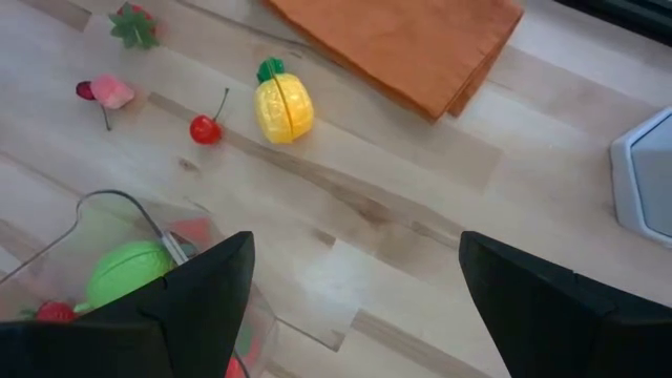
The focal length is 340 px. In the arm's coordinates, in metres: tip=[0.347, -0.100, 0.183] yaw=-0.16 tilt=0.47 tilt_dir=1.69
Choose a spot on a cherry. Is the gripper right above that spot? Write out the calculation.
Cherry: pixel (206, 128)
Going straight down, the gripper lands at: (379, 229)
Error right in the image ≈ -0.149 m
Error up in the image ≈ 0.088 m
Image right, in the arm's axes = (cos(yaw), sin(yaw)) = (cos(-0.16), sin(-0.16)) = (0.987, -0.159)
Image up, in the arm's axes = (-sin(yaw), cos(yaw)) = (0.159, 0.987)
Move = error right × image right + error up × image up = -0.149 × (0.987, -0.159) + 0.088 × (0.159, 0.987) = (-0.133, 0.111) m
Target = tip + move = (0.347, -0.100) + (-0.133, 0.111) = (0.214, 0.011) m
Distance to move = √((-0.133)² + 0.111²) = 0.173 m
Lined up (within 0.02 m)? 0.173 ≥ 0.02, so no
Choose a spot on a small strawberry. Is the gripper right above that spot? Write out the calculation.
Small strawberry: pixel (132, 24)
Going straight down, the gripper lands at: (379, 229)
Error right in the image ≈ -0.217 m
Error up in the image ≈ 0.185 m
Image right, in the arm's axes = (cos(yaw), sin(yaw)) = (cos(-0.16), sin(-0.16)) = (0.987, -0.159)
Image up, in the arm's axes = (-sin(yaw), cos(yaw)) = (0.159, 0.987)
Move = error right × image right + error up × image up = -0.217 × (0.987, -0.159) + 0.185 × (0.159, 0.987) = (-0.185, 0.217) m
Target = tip + move = (0.347, -0.100) + (-0.185, 0.217) = (0.162, 0.117) m
Distance to move = √((-0.185)² + 0.217²) = 0.285 m
Lined up (within 0.02 m)? 0.285 ≥ 0.02, so no
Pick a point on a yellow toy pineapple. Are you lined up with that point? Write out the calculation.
Yellow toy pineapple: pixel (284, 105)
Going straight down, the gripper lands at: (379, 229)
Error right in the image ≈ -0.072 m
Error up in the image ≈ 0.099 m
Image right, in the arm's axes = (cos(yaw), sin(yaw)) = (cos(-0.16), sin(-0.16)) = (0.987, -0.159)
Image up, in the arm's axes = (-sin(yaw), cos(yaw)) = (0.159, 0.987)
Move = error right × image right + error up × image up = -0.072 × (0.987, -0.159) + 0.099 × (0.159, 0.987) = (-0.055, 0.109) m
Target = tip + move = (0.347, -0.100) + (-0.055, 0.109) = (0.292, 0.009) m
Distance to move = √((-0.055)² + 0.109²) = 0.122 m
Lined up (within 0.02 m)? 0.122 ≥ 0.02, so no
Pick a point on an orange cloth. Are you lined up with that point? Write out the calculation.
Orange cloth: pixel (408, 42)
Going straight down, the gripper lands at: (379, 229)
Error right in the image ≈ 0.029 m
Error up in the image ≈ 0.162 m
Image right, in the arm's axes = (cos(yaw), sin(yaw)) = (cos(-0.16), sin(-0.16)) = (0.987, -0.159)
Image up, in the arm's axes = (-sin(yaw), cos(yaw)) = (0.159, 0.987)
Move = error right × image right + error up × image up = 0.029 × (0.987, -0.159) + 0.162 × (0.159, 0.987) = (0.054, 0.155) m
Target = tip + move = (0.347, -0.100) + (0.054, 0.155) = (0.401, 0.055) m
Distance to move = √(0.054² + 0.155²) = 0.164 m
Lined up (within 0.02 m)? 0.164 ≥ 0.02, so no
